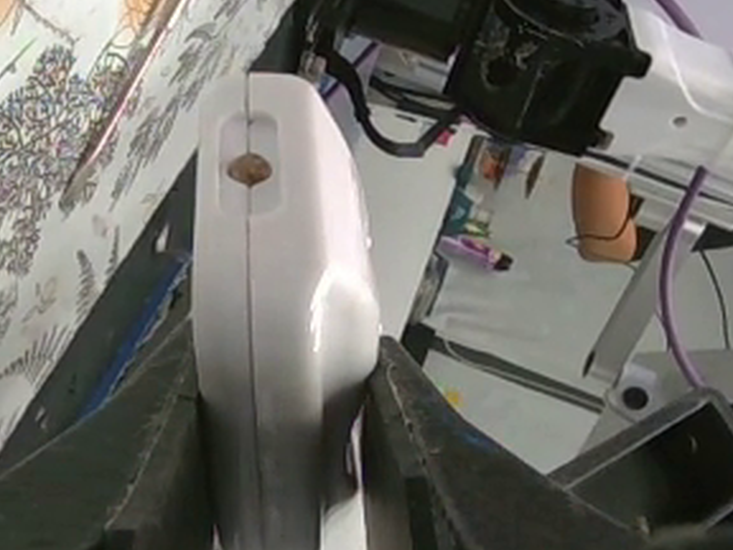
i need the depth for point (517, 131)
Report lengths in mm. 515 mm
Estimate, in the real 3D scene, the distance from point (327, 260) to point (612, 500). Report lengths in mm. 125 mm
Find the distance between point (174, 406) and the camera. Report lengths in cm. 10.8 cm
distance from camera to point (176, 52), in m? 0.283 m
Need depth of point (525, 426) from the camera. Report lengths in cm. 323.0 cm
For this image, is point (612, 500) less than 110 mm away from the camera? No
